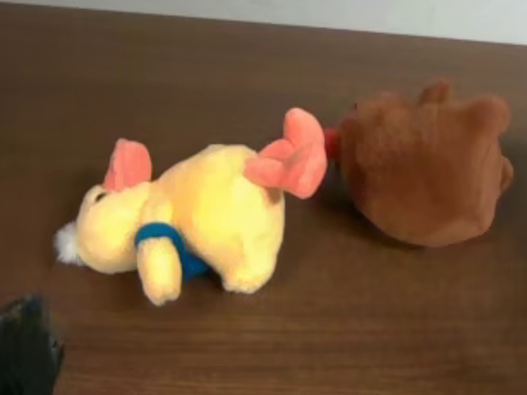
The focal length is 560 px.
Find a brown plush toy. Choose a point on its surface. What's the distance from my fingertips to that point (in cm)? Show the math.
Where the fingertips would meet: at (323, 323), depth: about 9.5 cm
Brown plush toy: at (426, 169), depth: about 32.5 cm
Forward = object depth - fingertip depth = 32.5 - 9.5 = 23.0 cm
Right of the fingertips: about 5.7 cm
Down from the fingertips: about -0.8 cm
Straight-line distance = sqrt(forward^2 + right^2 + down^2) = sqrt(23.0^2 + 5.7^2 + (-0.8)^2) = 23.7 cm
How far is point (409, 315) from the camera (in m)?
0.307
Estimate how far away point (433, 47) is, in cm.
62.2
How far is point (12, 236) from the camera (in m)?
0.328
